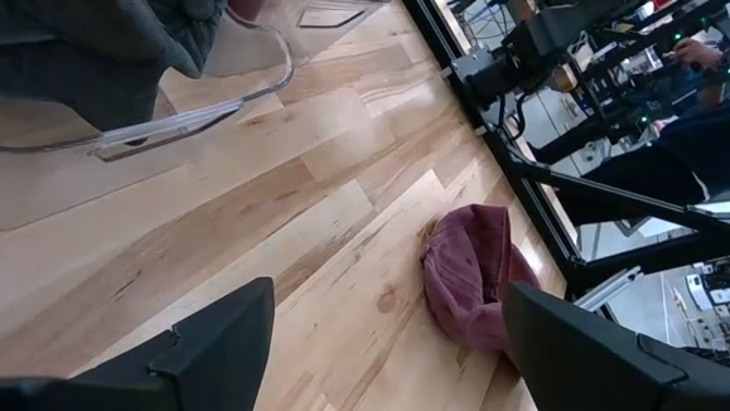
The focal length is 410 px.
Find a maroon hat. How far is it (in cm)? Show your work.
Position in the image: (473, 260)
Edge pixels: (449, 213), (508, 351)
Size in the image = sqrt((508 - 449)**2 + (351 - 213)**2) = 150 px
Actual size ~ 16.5 cm
Distance from the camera = focal length * actual size / size in the image = 410 * 16.5 / 150 = 45.1 cm
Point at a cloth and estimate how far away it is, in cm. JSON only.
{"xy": [80, 52], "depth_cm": 15.8}
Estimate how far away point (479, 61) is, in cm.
66.9
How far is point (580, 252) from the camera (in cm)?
77.3
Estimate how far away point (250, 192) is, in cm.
31.1
